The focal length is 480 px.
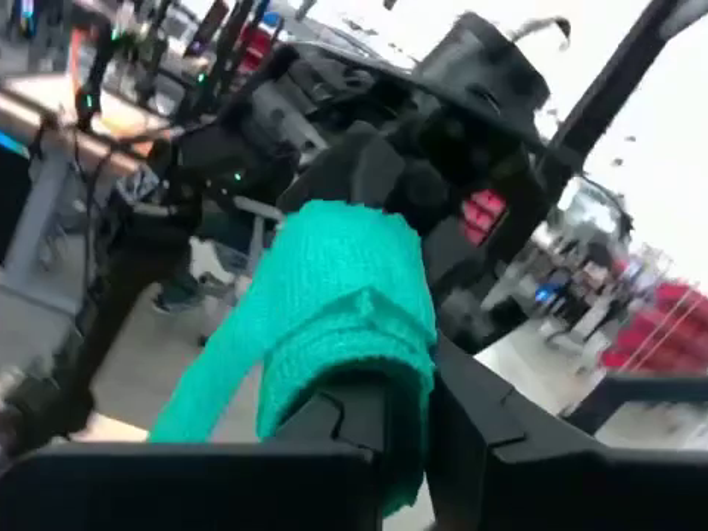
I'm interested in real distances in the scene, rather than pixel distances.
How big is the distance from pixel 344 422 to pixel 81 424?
1.973 feet

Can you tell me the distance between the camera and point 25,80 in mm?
1894

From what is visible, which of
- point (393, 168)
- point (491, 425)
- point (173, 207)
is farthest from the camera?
point (173, 207)

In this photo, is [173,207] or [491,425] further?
[173,207]

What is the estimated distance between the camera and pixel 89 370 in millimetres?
516

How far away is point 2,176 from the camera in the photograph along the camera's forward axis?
6.087 feet

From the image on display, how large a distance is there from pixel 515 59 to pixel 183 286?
97.57 inches

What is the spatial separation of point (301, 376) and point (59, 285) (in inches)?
95.59

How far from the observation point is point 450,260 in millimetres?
227

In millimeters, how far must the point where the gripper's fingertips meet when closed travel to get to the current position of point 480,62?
220

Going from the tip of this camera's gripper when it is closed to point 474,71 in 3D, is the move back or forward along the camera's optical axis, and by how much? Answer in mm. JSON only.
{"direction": "forward", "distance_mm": 163}

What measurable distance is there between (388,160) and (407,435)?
15.2 cm

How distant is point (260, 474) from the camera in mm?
34

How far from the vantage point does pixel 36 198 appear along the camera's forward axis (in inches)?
73.36

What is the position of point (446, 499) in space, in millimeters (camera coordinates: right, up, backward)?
(15, -37, -75)

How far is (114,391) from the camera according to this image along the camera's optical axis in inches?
72.74

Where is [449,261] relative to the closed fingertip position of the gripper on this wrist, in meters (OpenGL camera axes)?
(0.036, 0.022, -0.117)

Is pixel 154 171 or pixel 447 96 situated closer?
pixel 447 96

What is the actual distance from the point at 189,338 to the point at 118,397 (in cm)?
57.0

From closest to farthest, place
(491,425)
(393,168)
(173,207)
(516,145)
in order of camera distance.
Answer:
(491,425), (393,168), (516,145), (173,207)

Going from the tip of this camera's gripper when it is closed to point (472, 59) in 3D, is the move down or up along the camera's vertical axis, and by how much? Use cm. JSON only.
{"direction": "up", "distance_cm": 13.7}

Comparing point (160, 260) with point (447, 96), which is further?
point (160, 260)

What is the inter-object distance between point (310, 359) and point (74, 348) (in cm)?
52.5

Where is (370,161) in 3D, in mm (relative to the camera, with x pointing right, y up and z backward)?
(7, 46, -211)

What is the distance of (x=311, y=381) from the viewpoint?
7.8cm

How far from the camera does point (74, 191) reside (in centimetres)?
196.6

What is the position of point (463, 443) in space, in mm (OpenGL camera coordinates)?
(15, -25, -67)
